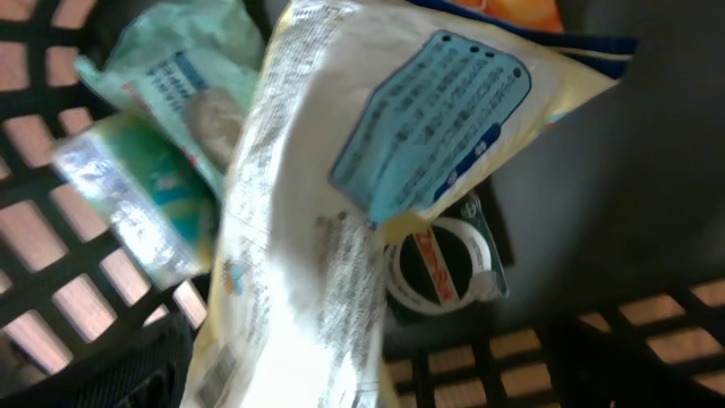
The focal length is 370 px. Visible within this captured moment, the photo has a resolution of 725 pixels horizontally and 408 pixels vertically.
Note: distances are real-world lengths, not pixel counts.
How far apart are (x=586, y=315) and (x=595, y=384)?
6.41 inches

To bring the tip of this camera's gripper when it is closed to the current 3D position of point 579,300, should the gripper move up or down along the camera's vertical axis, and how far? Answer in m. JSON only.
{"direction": "down", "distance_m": 0.022}

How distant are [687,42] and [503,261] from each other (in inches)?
5.22

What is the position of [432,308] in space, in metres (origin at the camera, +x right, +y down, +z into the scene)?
(0.037, 0.056, 0.199)

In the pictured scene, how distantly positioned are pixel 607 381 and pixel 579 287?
0.163 metres

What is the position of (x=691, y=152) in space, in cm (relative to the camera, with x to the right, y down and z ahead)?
(16.4, -2.6, 18.2)

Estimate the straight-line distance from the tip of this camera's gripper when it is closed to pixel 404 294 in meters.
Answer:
0.105

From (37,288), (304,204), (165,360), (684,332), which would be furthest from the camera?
(684,332)

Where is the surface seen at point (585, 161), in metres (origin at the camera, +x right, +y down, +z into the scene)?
(0.113, -0.022, 0.187)

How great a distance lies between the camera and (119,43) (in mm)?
153

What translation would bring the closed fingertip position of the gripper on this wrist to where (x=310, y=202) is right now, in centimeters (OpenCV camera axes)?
(-1.6, -3.4, 2.0)

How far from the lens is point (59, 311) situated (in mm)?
140

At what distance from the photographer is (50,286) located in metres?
0.139

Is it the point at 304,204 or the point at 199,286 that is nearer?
the point at 304,204

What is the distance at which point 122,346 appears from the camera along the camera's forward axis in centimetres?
7.6

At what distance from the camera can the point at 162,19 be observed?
0.151 m

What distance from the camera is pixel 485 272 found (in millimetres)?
190

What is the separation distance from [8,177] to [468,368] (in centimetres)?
22.6

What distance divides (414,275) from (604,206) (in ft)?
0.355

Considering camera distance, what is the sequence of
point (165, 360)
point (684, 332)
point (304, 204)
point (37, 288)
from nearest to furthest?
point (165, 360)
point (304, 204)
point (37, 288)
point (684, 332)

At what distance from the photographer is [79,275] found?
0.492ft

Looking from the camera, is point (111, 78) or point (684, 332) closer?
point (111, 78)

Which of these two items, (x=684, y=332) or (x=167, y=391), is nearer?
(x=167, y=391)

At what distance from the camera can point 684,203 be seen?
19.2 centimetres

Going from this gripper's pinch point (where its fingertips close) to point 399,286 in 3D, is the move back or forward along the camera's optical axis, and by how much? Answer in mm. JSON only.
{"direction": "forward", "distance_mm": 100}

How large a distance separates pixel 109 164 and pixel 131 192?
1.3 cm

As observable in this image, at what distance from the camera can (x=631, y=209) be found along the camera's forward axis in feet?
0.637
